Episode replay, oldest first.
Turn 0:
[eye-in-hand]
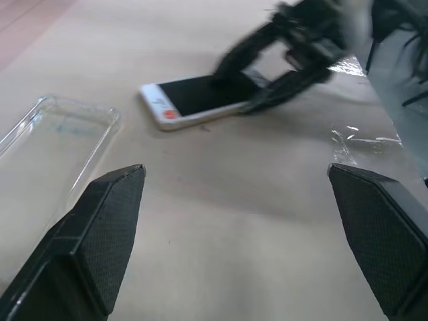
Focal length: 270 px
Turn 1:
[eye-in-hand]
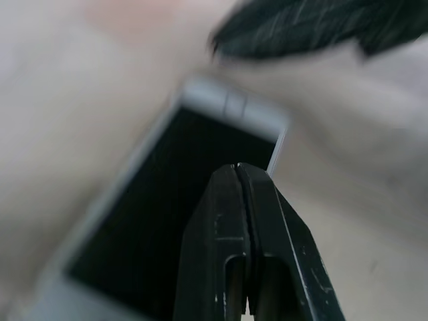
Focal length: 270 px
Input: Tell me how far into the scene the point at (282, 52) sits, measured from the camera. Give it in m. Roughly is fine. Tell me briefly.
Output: Looks like 0.10 meters.
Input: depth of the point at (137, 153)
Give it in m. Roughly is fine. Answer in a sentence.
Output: The depth is 0.12 meters.
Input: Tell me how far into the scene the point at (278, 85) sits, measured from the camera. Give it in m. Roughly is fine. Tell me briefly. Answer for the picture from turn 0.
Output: 0.21 meters from the camera.
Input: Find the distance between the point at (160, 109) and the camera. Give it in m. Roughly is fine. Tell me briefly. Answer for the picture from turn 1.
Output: Depth: 0.14 meters.
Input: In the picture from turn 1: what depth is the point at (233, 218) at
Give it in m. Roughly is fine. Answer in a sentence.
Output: That's 0.06 meters.
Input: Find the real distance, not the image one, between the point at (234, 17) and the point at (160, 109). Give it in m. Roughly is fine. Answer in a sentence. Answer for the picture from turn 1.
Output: They're about 0.06 meters apart.
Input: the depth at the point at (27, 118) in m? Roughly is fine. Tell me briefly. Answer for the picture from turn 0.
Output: About 0.18 meters from the camera.
